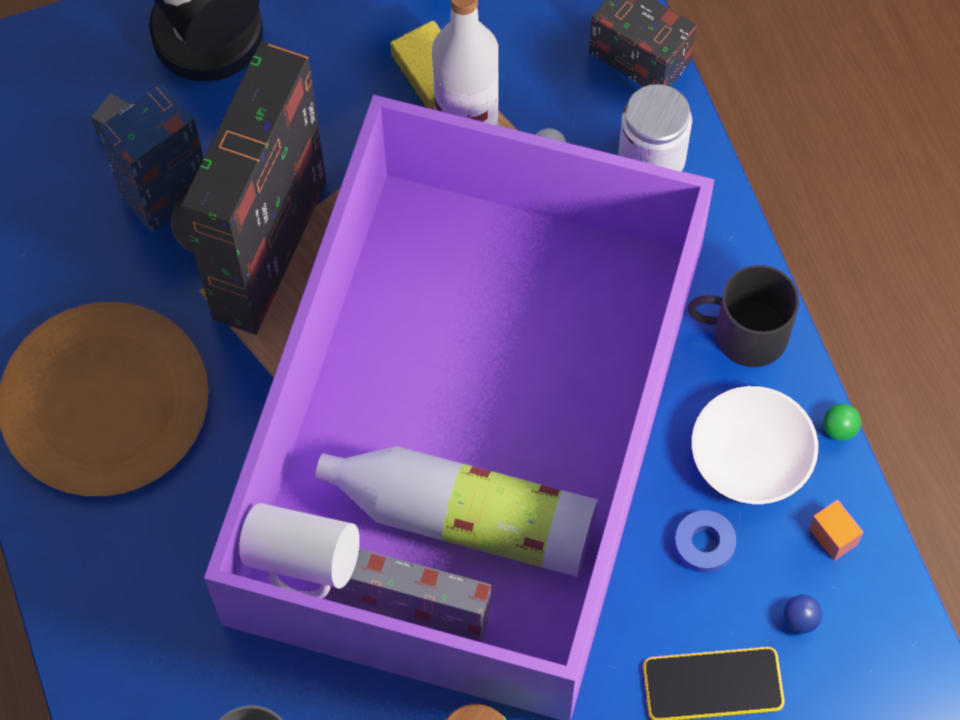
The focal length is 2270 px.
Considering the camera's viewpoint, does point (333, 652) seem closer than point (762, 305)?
Yes

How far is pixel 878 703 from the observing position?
248.2cm

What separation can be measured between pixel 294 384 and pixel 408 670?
33.8 cm

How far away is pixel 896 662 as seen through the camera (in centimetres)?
250.0

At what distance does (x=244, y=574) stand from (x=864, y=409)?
1.25 meters

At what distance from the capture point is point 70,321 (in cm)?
265.4

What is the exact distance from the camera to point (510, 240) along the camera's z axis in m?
2.70

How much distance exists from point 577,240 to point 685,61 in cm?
27.1

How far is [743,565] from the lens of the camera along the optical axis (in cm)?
254.5

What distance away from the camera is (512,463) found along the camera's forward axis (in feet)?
8.50

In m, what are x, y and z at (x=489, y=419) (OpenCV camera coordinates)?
(0.011, 0.068, 2.613)

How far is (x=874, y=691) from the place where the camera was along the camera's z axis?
248.7 centimetres

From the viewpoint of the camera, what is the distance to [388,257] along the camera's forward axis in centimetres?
269.6

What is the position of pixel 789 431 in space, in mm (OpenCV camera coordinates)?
(354, 82, 2594)

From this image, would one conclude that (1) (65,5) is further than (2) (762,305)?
Yes

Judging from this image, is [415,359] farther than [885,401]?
No

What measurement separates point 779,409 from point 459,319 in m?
0.39
